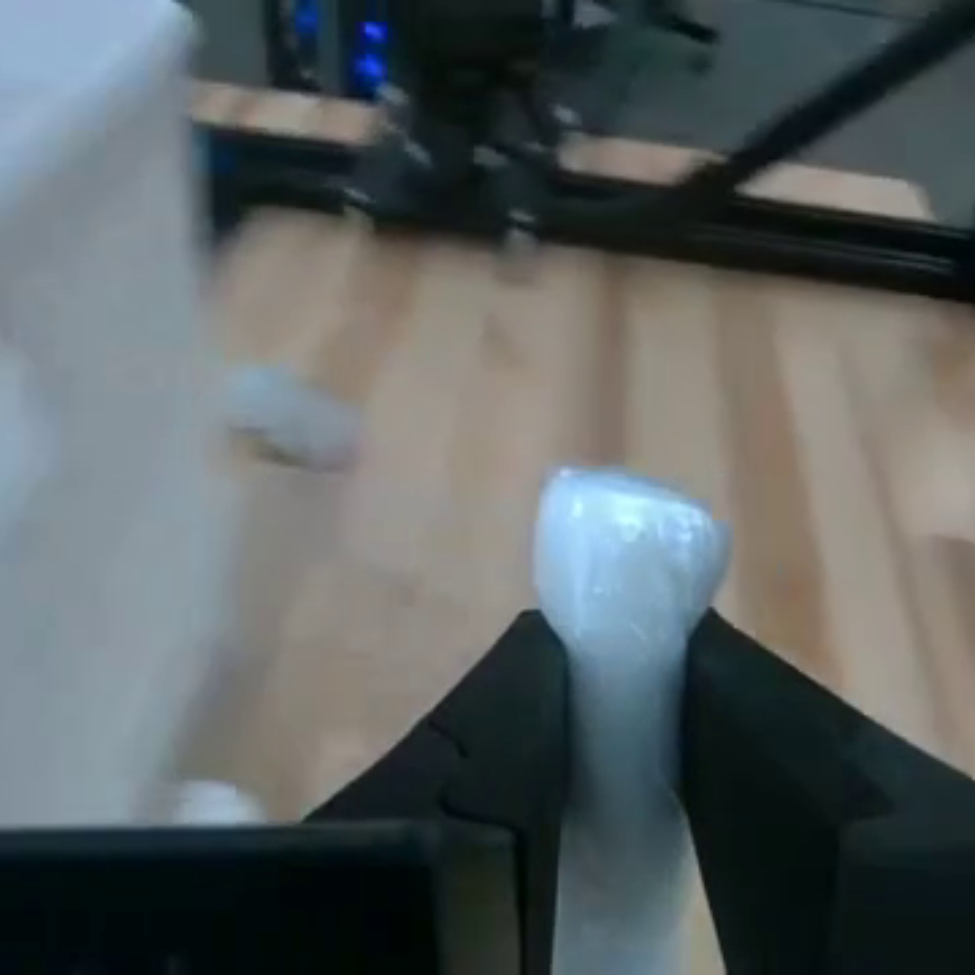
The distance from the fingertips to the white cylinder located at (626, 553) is 0.019 m.
